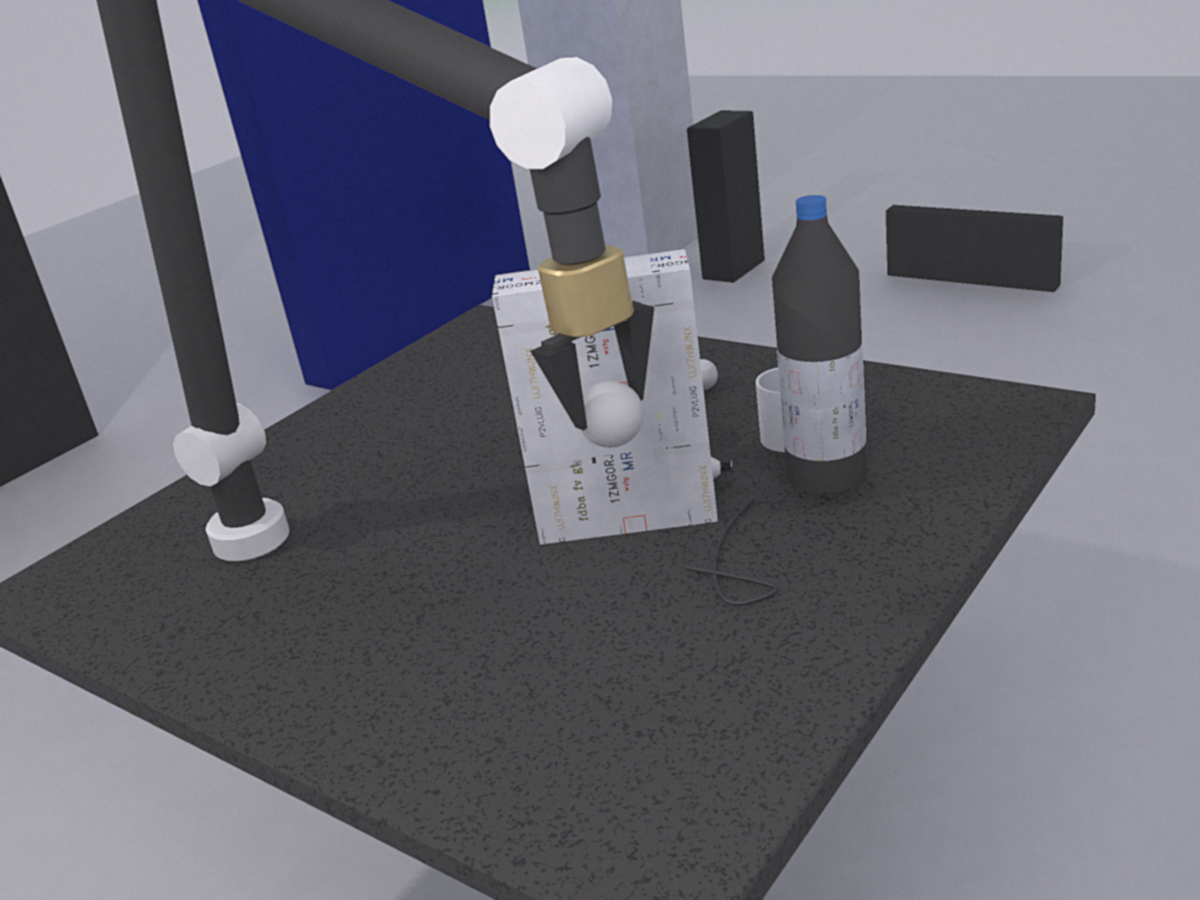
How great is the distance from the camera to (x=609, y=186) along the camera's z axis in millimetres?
3765

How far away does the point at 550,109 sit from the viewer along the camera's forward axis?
0.871m

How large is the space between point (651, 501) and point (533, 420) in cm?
15.4

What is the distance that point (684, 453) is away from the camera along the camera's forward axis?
1237 millimetres

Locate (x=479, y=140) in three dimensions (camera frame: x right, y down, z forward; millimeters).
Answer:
(-360, -926, 3612)

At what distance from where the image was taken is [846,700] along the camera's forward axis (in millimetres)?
1006

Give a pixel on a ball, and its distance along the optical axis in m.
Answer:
(612, 414), 0.997 m

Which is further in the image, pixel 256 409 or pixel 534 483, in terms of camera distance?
pixel 256 409

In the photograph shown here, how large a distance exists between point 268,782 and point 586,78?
0.651 m

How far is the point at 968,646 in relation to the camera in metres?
2.010

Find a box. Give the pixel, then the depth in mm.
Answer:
(666, 440), 1230 mm

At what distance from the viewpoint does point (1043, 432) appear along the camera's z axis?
1346 millimetres

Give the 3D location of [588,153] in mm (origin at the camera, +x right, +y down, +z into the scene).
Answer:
(-9, -225, 916)

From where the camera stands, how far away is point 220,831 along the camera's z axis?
1.872m

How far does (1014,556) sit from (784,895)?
0.883m

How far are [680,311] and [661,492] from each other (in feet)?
0.662

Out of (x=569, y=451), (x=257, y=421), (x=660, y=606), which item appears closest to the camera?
(x=660, y=606)

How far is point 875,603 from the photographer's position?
3.661ft

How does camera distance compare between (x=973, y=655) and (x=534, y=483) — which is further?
(x=973, y=655)
